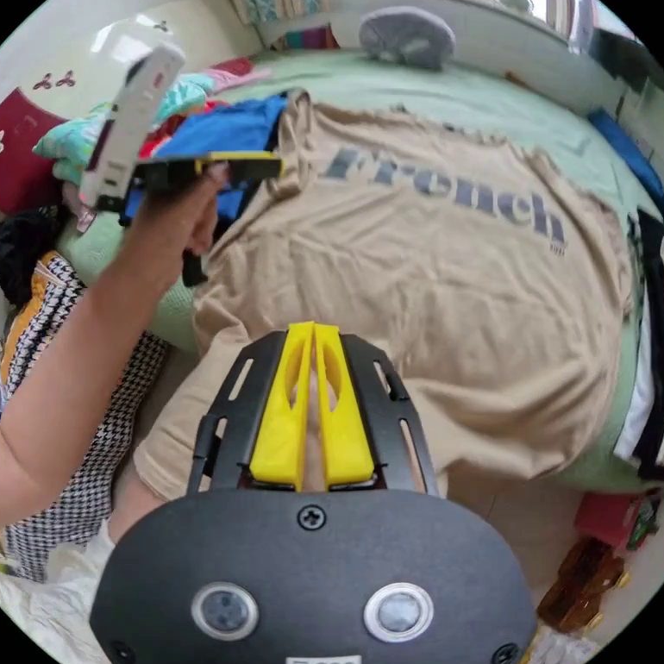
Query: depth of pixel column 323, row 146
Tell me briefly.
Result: 32.0 centimeters.
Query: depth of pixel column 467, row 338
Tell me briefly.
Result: 20.2 centimeters.
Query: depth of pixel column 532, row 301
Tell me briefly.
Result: 20.3 centimeters.
